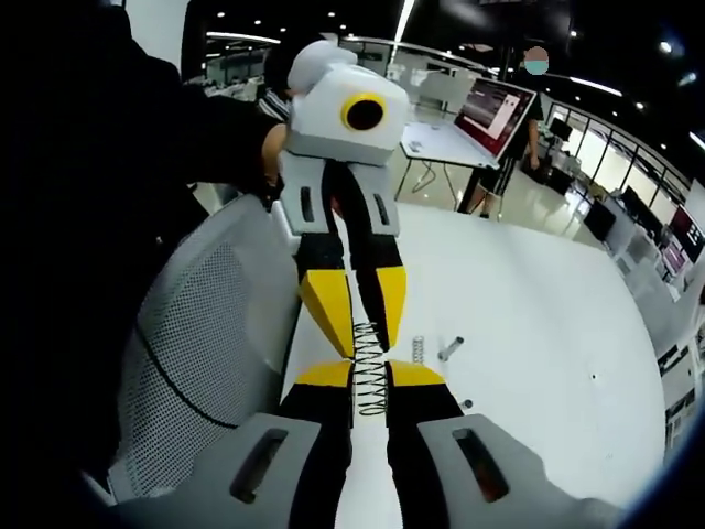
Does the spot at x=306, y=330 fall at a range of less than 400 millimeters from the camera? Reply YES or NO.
YES.
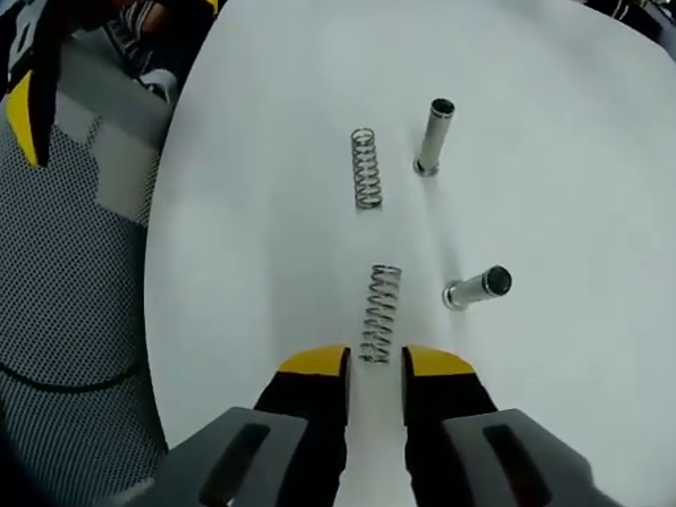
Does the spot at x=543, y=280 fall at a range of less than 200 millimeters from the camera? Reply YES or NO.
YES.
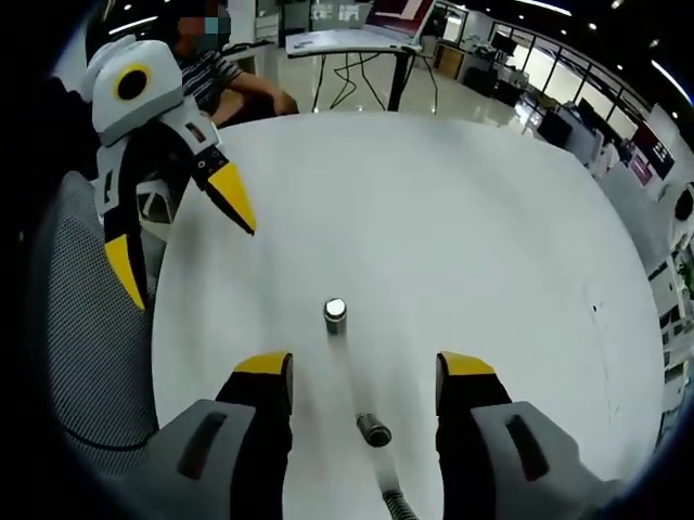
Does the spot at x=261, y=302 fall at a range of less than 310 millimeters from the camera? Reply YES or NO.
YES.
